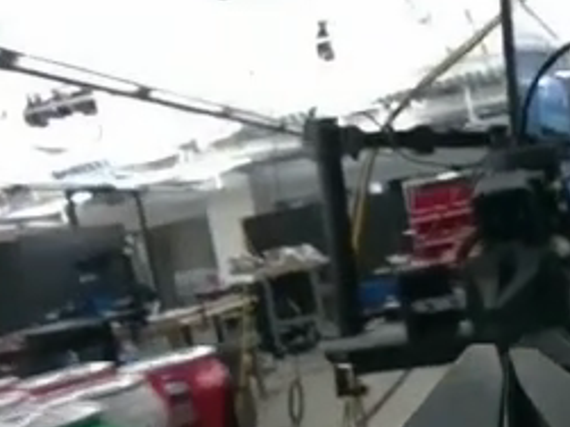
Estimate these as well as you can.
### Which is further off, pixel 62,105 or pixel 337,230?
pixel 62,105

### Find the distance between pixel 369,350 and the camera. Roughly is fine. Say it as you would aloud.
one hundred twenty-six centimetres

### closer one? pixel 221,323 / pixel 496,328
pixel 496,328

